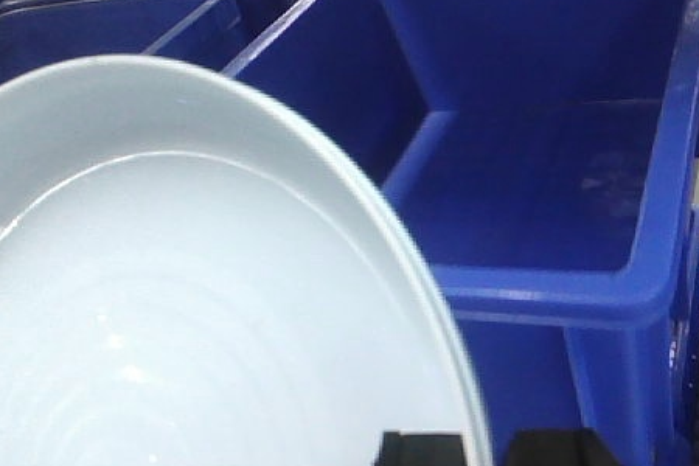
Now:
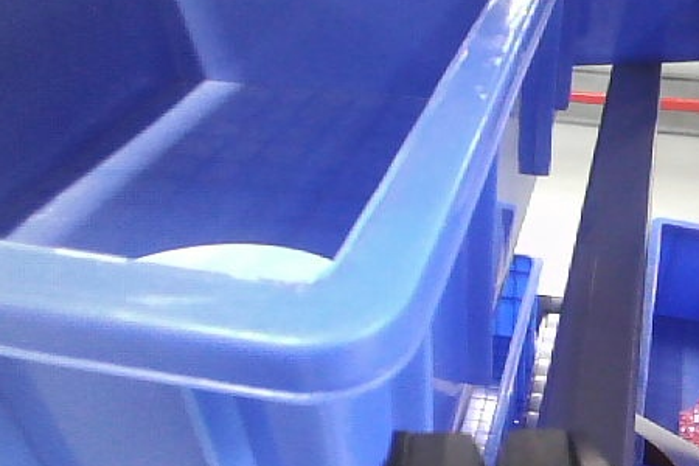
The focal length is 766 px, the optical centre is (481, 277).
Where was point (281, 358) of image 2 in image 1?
[616, 306]
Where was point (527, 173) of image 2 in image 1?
[698, 156]
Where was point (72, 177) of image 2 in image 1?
hidden
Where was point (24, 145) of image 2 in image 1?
hidden
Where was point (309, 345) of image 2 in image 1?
[628, 300]
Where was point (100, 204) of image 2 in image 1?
hidden
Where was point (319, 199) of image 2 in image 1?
[537, 196]
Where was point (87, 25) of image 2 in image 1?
[355, 89]
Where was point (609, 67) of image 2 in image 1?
out of view
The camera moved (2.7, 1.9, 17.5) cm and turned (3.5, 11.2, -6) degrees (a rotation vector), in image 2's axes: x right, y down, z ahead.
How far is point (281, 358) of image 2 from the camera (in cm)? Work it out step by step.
In image 1: (616, 306)
Lens distortion: small
With the camera's turn undone = (616, 306) rotated by (-3.5, -11.2, 6) degrees = (459, 358)
Shift in x = 459 - 281 = 178 px
Pixels from centre = 459 - 481 = -22 px
Depth = (focal length × move right - pixels from centre × move ahead) / shift = (766 × 2.7 - (-22) × 17.5) / 178 = (2068.2 - (-385)) / 178 = 2453.2 / 178 = 13.8 cm
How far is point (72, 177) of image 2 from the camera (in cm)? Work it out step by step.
In image 1: hidden, so can't triangulate
Depth by eye ≈ 50.8 cm
